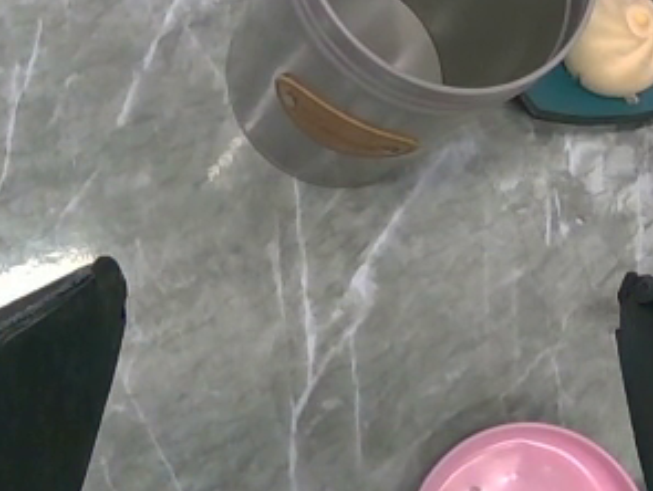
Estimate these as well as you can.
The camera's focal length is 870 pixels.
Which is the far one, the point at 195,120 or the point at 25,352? the point at 195,120
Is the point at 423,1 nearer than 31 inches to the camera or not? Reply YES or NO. YES
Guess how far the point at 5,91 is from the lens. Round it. 15 inches
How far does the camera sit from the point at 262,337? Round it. 15 inches
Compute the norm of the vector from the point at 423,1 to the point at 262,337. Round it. 7 inches
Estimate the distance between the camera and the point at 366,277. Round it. 16 inches
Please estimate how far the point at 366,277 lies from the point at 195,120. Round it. 4 inches
